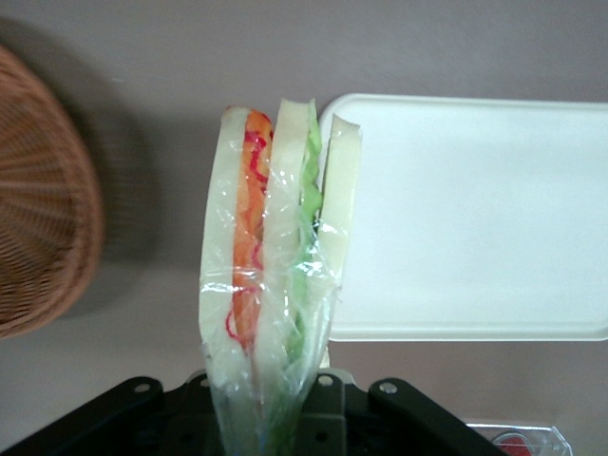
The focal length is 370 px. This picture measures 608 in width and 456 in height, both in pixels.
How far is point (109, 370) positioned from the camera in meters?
0.440

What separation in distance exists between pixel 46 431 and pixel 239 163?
0.294 ft

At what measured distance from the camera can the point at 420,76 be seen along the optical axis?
0.330 meters

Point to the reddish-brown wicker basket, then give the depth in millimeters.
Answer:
[38, 218], 349 millimeters

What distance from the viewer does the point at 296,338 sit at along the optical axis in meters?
0.104

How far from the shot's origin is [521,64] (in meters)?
0.330

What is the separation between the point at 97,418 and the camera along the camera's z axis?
0.319 feet

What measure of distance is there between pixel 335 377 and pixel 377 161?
0.881ft

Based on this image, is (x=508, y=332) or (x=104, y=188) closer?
(x=104, y=188)

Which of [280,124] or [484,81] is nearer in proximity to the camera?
[280,124]

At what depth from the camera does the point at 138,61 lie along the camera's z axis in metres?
0.315

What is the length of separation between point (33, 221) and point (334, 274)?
1.174ft

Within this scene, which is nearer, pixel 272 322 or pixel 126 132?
pixel 272 322

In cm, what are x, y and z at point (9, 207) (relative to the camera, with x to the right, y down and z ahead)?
(-27.9, -2.4, 34.4)

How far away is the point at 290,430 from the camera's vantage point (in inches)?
3.78

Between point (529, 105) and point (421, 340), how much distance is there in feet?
0.906

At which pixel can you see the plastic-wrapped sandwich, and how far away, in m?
[271, 275], 0.108 m

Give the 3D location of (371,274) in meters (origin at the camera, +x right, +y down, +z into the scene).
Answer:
(0.071, 0.044, 0.399)

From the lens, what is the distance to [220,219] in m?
0.112
